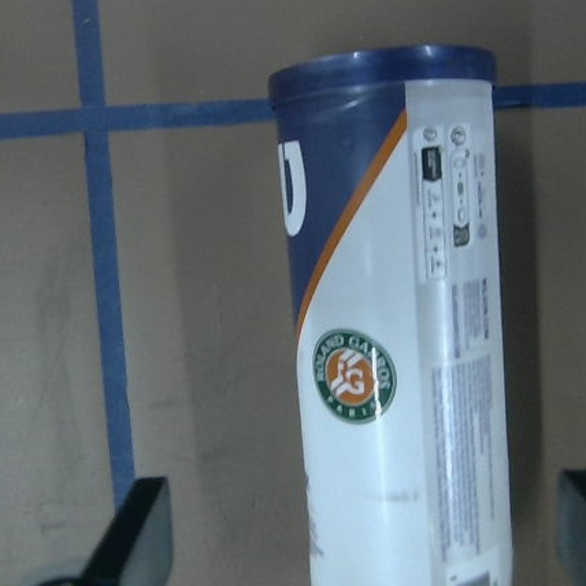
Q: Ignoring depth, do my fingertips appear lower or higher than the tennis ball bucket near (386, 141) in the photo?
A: Lower
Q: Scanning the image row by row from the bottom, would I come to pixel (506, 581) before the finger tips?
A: Yes
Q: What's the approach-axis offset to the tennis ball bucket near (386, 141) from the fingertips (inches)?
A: About 1.4 in
